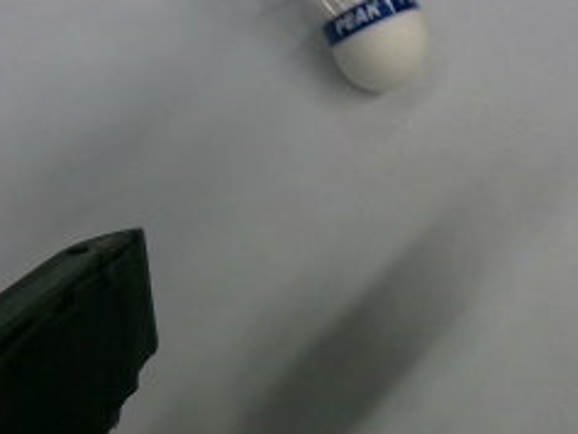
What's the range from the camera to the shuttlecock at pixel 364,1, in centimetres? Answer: The depth is 13.0 centimetres.
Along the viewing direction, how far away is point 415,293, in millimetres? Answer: About 147 millimetres.
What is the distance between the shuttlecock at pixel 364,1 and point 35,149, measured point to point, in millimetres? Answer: I'd say 95 millimetres.
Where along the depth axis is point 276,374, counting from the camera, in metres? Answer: Maybe 0.144 metres.
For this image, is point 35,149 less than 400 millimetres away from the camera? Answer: yep
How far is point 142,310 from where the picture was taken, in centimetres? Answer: Approximately 8.8 centimetres.
